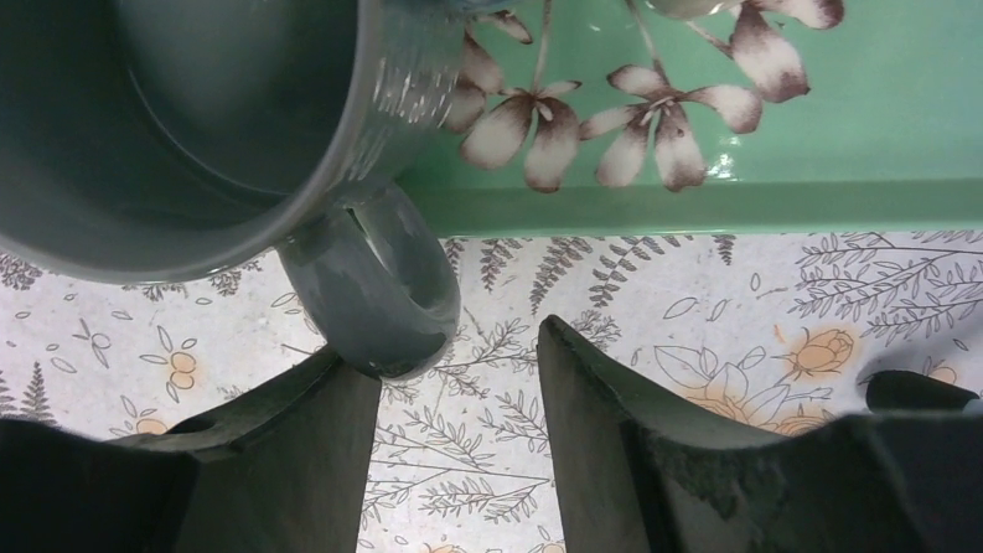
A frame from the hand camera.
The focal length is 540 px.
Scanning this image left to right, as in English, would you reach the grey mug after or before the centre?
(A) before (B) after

(A) before

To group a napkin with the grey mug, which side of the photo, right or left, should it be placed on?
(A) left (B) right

(A) left

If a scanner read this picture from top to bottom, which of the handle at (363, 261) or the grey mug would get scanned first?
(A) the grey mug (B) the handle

(A) the grey mug

